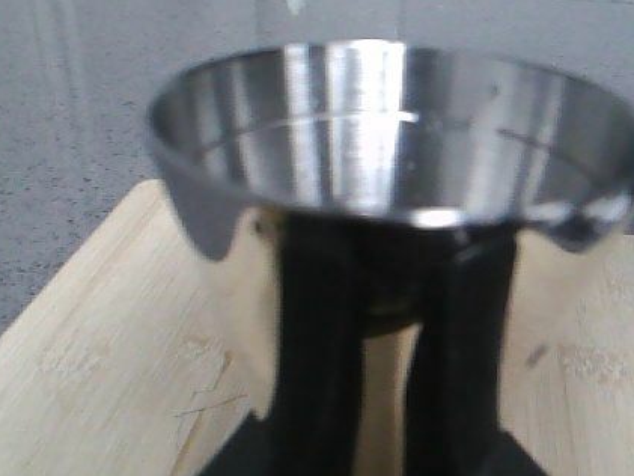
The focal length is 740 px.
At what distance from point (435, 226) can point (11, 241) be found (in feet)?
0.95

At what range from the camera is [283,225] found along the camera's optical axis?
0.07m

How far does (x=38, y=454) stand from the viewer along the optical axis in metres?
0.20

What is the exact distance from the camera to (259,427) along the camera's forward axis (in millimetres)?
91

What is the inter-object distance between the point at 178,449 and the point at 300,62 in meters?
0.12

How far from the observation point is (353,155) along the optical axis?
15.2 centimetres

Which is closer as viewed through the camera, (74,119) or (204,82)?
(204,82)

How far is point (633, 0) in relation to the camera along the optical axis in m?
0.68

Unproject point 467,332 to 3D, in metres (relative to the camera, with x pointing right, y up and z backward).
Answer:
(0.015, -0.010, -0.075)

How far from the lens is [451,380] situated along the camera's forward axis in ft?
0.25

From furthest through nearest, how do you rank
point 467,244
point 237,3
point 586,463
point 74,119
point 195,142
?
point 237,3, point 74,119, point 586,463, point 195,142, point 467,244

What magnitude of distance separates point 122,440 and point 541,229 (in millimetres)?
125

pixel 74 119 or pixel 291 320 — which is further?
pixel 74 119

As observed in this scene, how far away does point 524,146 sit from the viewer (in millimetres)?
145

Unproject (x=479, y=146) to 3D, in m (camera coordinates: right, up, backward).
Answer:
(0.033, 0.019, -0.149)

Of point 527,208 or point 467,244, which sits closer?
point 467,244

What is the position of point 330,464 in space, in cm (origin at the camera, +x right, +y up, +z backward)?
(0.2, -2.5, -8.4)

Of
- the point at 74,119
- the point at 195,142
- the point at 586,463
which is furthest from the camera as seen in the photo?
the point at 74,119

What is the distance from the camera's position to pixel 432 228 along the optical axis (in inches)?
2.66

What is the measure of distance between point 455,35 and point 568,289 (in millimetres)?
394

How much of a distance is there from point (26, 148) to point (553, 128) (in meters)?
0.32

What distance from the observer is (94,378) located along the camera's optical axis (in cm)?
22.9

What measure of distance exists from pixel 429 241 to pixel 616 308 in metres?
0.21
